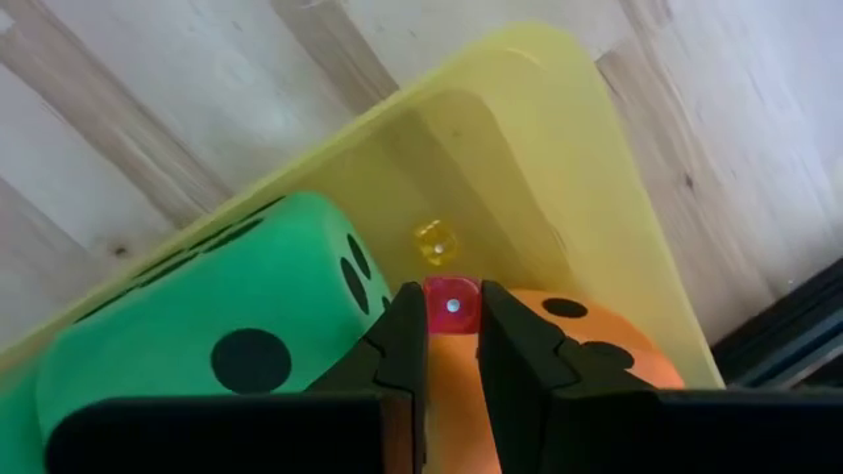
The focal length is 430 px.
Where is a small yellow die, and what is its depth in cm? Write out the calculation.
Position in the image: (437, 242)
Edges: (427, 224), (446, 262)
Apparent size = sqrt((446 - 427)^2 + (262 - 224)^2) = 42 px
Physical size: about 1.8 cm
Depth = focal length * physical size / apparent size = 430 * 1.8 / 42 = 18.4 cm
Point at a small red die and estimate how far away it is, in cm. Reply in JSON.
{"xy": [452, 306], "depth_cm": 10.5}
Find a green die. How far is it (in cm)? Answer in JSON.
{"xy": [198, 328], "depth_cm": 9.9}
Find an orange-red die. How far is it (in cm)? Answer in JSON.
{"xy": [531, 352], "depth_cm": 7.2}
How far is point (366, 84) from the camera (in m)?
0.157
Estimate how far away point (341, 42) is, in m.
0.152
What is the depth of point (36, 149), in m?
0.150
